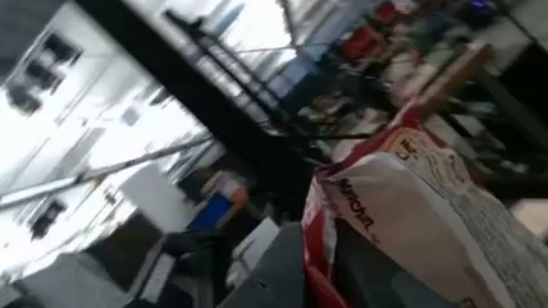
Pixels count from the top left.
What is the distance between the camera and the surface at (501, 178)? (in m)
0.36
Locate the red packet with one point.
(423, 217)
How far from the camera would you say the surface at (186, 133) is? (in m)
3.93
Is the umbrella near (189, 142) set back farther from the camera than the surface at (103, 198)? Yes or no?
No umbrella in view
